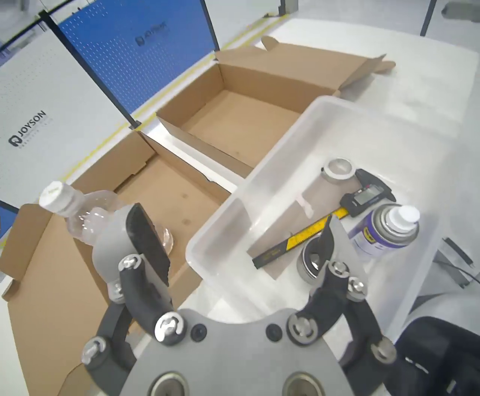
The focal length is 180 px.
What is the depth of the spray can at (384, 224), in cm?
16.8
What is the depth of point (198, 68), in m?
2.26
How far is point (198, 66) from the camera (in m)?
2.25
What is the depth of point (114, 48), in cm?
158.1
